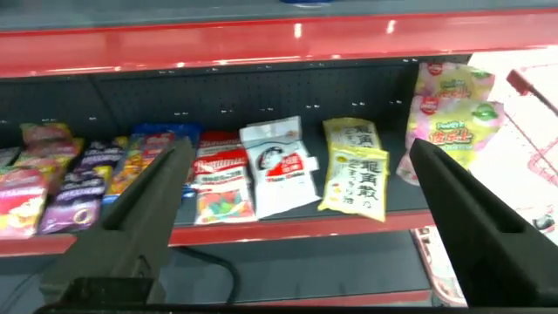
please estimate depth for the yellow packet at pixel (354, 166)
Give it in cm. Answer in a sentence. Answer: In this image, the depth of the yellow packet at pixel (354, 166) is roughly 66.0 centimeters.
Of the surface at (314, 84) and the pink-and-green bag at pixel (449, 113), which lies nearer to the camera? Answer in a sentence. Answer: Between the surface at (314, 84) and the pink-and-green bag at pixel (449, 113), the one closer to the camera is the pink-and-green bag at pixel (449, 113).
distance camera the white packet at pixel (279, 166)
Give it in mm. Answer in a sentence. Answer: The z-distance from the camera to the white packet at pixel (279, 166) is 638 millimeters.
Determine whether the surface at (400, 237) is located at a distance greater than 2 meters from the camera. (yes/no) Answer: No.
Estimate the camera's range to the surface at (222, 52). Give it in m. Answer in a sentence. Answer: The camera is separated from the surface at (222, 52) by 0.279 meters.
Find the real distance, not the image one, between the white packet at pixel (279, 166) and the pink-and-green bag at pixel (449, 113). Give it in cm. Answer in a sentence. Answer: The white packet at pixel (279, 166) and the pink-and-green bag at pixel (449, 113) are 35.6 centimeters apart.
